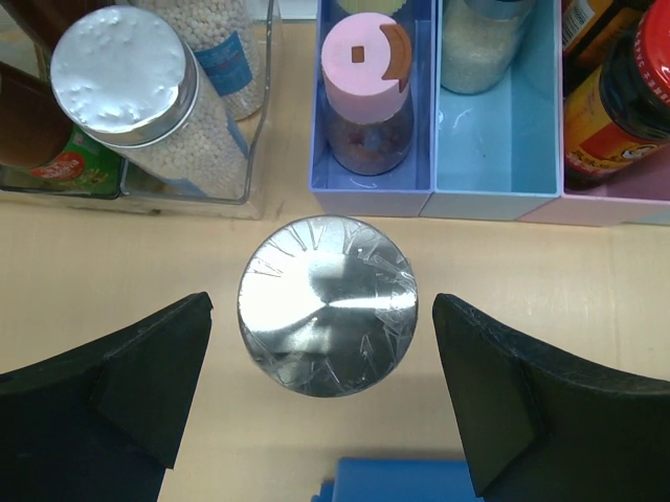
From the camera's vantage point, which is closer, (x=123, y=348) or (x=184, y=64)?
(x=123, y=348)

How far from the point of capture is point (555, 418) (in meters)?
0.07

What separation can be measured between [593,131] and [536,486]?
21.6 cm

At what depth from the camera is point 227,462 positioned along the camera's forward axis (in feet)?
0.96

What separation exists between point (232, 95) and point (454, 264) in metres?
0.20

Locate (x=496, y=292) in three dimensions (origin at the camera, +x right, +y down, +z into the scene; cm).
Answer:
(11.7, 2.6, 30.1)

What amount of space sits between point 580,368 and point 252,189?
22.4cm

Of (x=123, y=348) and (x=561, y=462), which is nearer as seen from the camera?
(x=561, y=462)

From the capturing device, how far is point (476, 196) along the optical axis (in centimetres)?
24.1

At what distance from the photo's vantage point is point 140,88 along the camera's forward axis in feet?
0.54

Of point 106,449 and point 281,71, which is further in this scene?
point 281,71

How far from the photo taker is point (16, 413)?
0.06m

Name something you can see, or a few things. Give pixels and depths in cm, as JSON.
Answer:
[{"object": "flat silver lid", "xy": [327, 305], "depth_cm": 15.0}]

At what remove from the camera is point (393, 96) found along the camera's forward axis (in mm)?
213

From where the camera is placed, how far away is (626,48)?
18.9cm

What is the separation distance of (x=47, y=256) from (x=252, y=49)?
22.3cm

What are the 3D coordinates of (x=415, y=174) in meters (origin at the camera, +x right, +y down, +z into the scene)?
(0.058, -0.062, 0.308)

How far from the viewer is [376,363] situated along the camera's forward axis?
148mm
